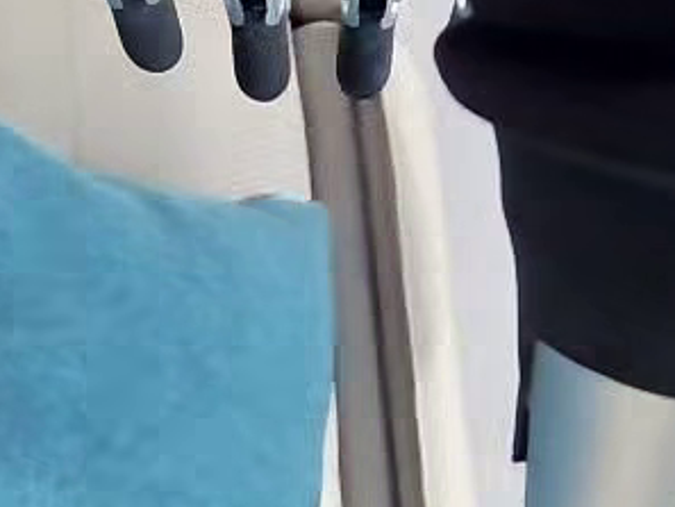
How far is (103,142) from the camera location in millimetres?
482

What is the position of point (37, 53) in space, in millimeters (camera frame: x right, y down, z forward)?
(-202, -137, 476)

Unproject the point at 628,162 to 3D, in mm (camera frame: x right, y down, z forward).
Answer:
(27, -8, 60)

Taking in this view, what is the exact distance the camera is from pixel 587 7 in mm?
58

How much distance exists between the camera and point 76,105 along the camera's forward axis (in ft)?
1.572

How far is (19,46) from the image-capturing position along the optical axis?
0.474m

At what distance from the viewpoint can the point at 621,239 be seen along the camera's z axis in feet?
0.216

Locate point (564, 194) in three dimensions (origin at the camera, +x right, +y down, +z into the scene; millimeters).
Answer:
(23, -6, 68)

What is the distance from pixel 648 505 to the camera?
0.080 metres

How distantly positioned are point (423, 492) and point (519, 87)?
455 millimetres

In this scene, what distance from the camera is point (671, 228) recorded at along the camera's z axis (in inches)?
2.45

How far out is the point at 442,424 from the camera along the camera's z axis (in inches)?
19.68

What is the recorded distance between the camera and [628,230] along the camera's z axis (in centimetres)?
6.5
